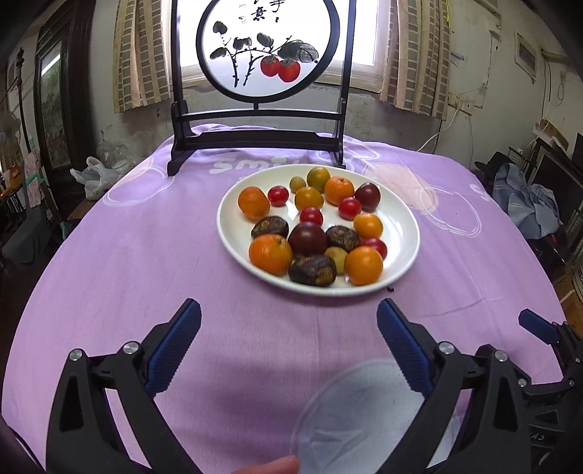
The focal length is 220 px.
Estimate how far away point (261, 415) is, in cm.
13.3
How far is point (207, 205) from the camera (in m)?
0.32
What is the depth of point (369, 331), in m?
0.19
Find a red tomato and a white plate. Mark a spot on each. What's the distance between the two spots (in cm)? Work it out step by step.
Red tomato: pixel (310, 214), depth: about 26.2 cm
White plate: pixel (399, 236), depth: about 26.8 cm
Offset across the image: about 12.2 cm
Depth offset = 26.8 - 26.2 = 0.6 cm
Total distance = sqrt(offset across the image^2 + depth offset^2) = sqrt(12.2^2 + 0.6^2) = 12.2 cm
